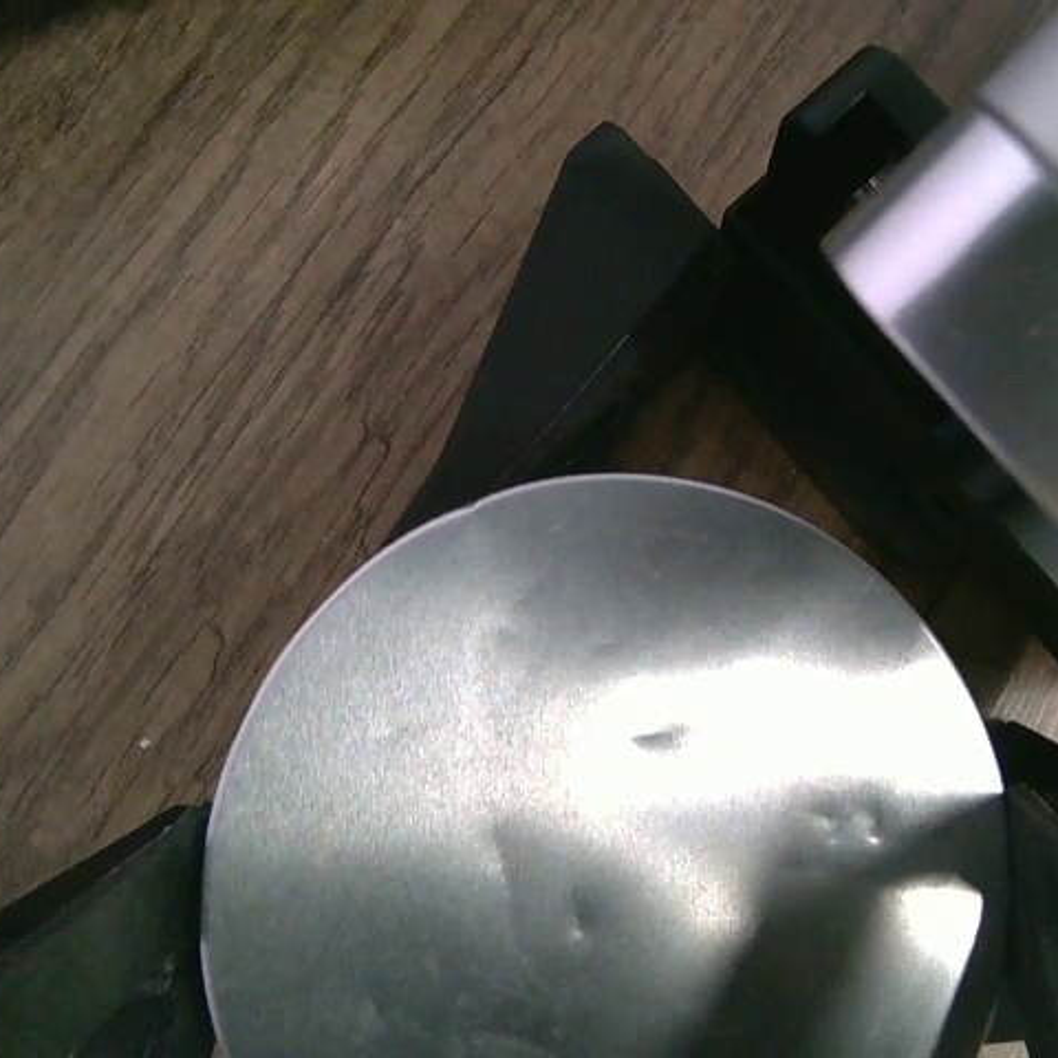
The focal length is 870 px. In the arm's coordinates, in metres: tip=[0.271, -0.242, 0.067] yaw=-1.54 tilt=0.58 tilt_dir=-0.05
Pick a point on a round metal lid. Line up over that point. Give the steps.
Round metal lid: pixel (613, 772)
Going straight down, the gripper lands at: (616, 851)
Error right in the image ≈ -0.002 m
Error up in the image ≈ 0.010 m
Image right, in the arm's axes = (cos(yaw), sin(yaw)) = (cos(-1.54), sin(-1.54)) = (0.031, -1.000)
Image up, in the arm's axes = (-sin(yaw), cos(yaw)) = (1.000, 0.031)
Move = error right × image right + error up × image up = -0.002 × (0.031, -1.000) + 0.010 × (1.000, 0.031) = (0.010, 0.002) m
New position = tip + move = (0.271, -0.242) + (0.010, 0.002) = (0.281, -0.240) m
Length of the move = √(0.010² + 0.002²) = 0.010 m
Lined up before the move (within 0.02 m)? 0.010 < 0.02, so yes
